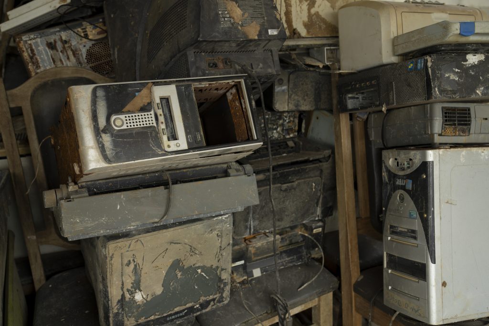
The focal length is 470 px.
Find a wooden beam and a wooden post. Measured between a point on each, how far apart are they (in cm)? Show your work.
Wooden beam: pixel (345, 210), depth ≈ 114.2 cm
Wooden post: pixel (363, 181), depth ≈ 117.2 cm
Offset in the image plane ≈ 8.7 cm
Depth offset = 117.2 − 114.2 = 3.0 cm
Distance = √(offset in the image plane² + depth offset²) = √(8.7² + 3.0²) = 9.2 cm
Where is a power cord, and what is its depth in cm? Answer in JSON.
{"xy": [275, 297], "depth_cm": 103.5}
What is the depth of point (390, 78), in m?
0.941
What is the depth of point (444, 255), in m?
0.929
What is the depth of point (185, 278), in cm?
90.2
